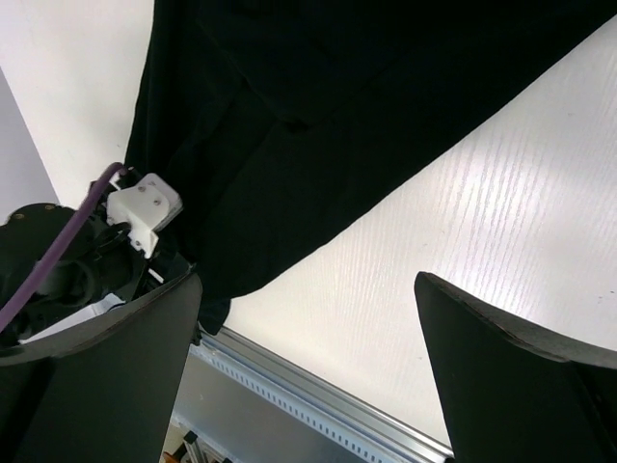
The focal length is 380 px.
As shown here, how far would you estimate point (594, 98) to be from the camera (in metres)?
0.206

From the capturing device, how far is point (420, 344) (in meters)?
0.373

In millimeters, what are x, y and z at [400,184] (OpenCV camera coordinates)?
(71, -40, 292)

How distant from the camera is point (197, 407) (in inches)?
33.34

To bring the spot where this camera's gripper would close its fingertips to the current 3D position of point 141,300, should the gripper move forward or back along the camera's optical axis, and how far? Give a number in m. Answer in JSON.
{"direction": "back", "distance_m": 0.036}

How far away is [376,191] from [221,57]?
0.583 feet

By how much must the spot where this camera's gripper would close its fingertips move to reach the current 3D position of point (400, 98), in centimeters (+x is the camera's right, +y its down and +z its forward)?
(6.1, -10.8, 9.7)

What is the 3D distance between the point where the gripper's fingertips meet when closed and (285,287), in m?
0.300

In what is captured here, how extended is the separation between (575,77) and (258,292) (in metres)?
0.383

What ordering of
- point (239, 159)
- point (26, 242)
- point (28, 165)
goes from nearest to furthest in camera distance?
1. point (26, 242)
2. point (239, 159)
3. point (28, 165)

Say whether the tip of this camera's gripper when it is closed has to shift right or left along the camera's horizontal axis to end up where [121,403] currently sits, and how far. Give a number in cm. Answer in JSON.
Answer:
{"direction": "left", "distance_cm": 4.4}

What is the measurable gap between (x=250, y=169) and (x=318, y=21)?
152 millimetres

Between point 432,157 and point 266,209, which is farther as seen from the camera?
point 266,209

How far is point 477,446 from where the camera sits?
9.6cm

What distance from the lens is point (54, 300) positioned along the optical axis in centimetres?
30.8

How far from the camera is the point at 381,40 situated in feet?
0.795

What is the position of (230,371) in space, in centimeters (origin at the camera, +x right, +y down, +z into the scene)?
(-13.5, 23.2, 64.4)

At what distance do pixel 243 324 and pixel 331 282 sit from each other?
20.5cm

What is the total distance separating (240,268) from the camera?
46.5 cm

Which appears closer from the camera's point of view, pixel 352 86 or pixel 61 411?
pixel 61 411

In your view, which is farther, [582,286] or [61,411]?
[582,286]

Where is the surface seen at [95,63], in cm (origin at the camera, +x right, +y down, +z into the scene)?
(-24.9, -20.2, 43.3)

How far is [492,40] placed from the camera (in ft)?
0.674

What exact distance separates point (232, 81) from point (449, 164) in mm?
197

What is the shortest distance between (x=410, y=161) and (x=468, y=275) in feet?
0.355

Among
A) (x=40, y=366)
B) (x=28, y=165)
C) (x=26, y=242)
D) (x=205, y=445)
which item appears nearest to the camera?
(x=40, y=366)

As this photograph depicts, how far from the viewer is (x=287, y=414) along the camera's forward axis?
0.603m
